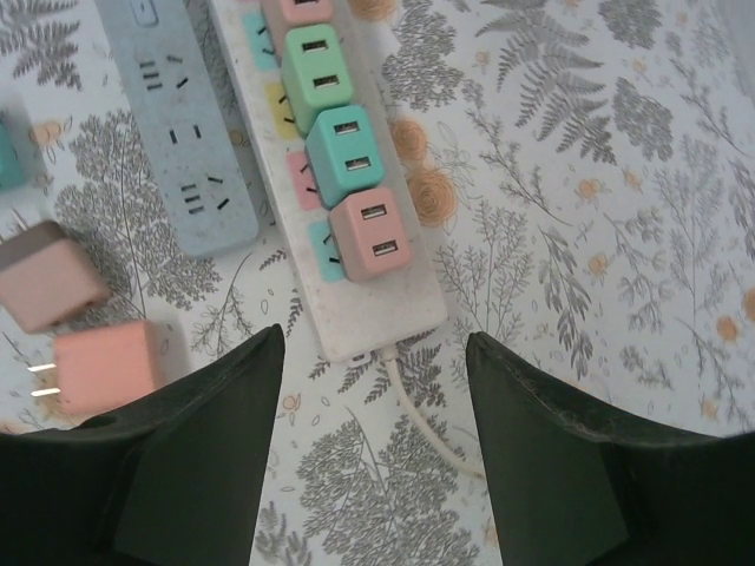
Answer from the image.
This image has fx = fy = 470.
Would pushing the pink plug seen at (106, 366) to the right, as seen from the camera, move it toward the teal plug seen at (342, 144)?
yes
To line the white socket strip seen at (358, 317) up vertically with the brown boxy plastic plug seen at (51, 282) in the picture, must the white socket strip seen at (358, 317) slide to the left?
yes
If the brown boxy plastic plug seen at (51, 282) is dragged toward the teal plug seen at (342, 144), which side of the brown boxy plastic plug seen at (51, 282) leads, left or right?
right
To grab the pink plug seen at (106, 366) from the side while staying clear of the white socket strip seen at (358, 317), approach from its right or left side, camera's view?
left
